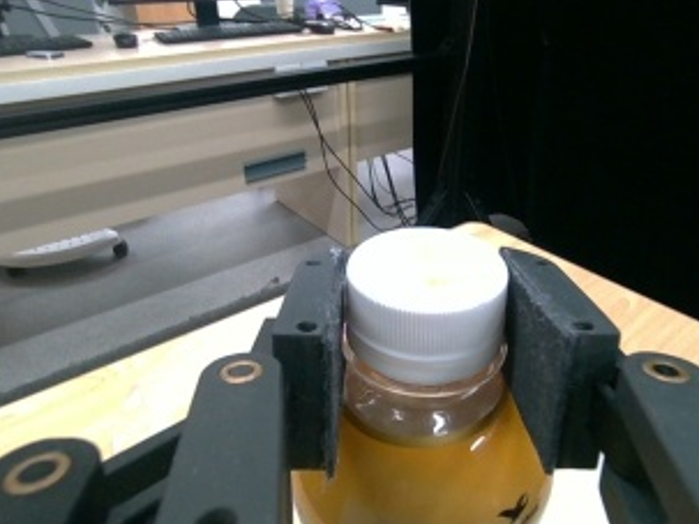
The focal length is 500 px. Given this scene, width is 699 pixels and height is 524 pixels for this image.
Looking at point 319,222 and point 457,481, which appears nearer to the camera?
point 457,481

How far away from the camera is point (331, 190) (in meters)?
1.863

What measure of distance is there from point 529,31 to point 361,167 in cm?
72.0

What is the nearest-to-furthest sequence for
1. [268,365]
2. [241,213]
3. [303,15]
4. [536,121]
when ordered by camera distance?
[268,365] → [536,121] → [303,15] → [241,213]

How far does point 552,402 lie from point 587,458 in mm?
11

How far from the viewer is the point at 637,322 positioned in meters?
0.509

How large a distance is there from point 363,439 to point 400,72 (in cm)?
136.4

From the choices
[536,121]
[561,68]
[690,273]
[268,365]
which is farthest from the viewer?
[536,121]

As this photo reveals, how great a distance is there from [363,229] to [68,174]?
999 mm

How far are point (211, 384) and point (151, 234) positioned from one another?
211.8 centimetres

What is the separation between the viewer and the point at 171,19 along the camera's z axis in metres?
1.831

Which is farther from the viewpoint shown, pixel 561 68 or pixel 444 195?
pixel 444 195

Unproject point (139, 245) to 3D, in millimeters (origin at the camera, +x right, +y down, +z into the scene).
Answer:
(-803, -62, 1952)

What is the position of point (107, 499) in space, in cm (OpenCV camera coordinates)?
(-3.0, 2.9, 6.3)

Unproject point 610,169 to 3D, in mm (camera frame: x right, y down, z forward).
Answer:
(735, -260, 1375)

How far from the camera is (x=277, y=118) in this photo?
1520 millimetres

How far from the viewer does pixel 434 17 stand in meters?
1.369

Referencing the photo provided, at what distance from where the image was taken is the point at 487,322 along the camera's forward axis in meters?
0.085

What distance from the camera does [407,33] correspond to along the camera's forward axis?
1560 mm

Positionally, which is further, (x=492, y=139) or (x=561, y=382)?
(x=492, y=139)

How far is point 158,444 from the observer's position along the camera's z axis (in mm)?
70

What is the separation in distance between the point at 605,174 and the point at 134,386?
136.3 centimetres

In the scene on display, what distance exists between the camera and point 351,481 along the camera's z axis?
3.59 inches
